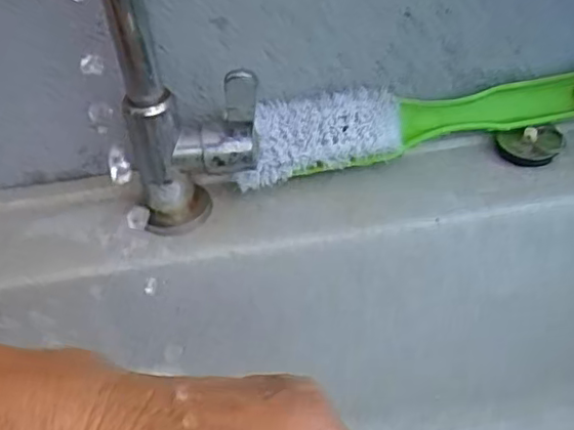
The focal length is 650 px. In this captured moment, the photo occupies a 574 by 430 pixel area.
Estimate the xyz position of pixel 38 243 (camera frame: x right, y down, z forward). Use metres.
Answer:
(-0.137, 0.016, 0.360)

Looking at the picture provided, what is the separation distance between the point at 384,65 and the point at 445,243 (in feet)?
0.353

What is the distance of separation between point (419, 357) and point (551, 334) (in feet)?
0.292

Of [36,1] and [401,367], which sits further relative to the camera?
[401,367]

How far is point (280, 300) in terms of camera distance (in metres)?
0.363

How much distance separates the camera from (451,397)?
426 millimetres

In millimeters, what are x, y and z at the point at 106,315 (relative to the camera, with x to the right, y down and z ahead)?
(-98, 55, 353)

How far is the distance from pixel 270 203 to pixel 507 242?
0.449ft

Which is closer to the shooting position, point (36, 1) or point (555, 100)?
point (36, 1)

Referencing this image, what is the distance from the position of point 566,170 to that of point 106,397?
0.942 ft

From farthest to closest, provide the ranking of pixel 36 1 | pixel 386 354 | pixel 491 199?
pixel 386 354 → pixel 491 199 → pixel 36 1

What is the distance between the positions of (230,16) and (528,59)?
0.180m

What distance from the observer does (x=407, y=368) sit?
1.339 feet

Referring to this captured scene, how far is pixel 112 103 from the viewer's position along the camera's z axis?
366 millimetres

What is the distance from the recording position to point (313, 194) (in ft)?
1.223

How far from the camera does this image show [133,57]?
11.86 inches

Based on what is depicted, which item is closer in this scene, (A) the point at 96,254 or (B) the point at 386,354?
(A) the point at 96,254

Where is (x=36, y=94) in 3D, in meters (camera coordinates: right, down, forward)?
(-0.137, -0.066, 0.357)

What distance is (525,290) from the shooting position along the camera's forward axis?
0.394 metres

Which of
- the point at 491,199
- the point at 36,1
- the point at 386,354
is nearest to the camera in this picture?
the point at 36,1

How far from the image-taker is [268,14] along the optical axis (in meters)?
0.350

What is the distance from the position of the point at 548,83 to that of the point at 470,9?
0.230 ft

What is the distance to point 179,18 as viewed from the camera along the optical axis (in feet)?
1.124
